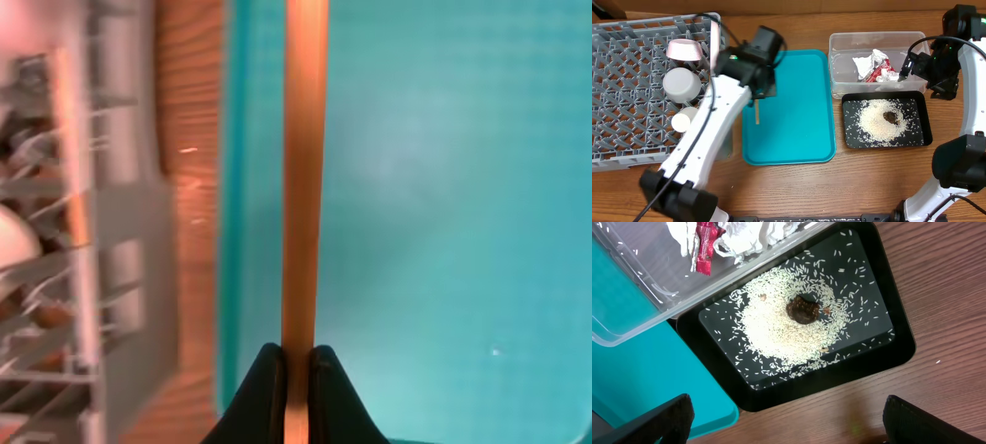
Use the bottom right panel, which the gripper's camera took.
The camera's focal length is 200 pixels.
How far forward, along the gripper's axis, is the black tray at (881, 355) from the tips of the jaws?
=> 172 mm
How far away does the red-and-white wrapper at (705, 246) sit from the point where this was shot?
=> 219 mm
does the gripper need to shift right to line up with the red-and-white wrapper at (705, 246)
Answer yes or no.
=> no
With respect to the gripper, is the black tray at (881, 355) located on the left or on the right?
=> right
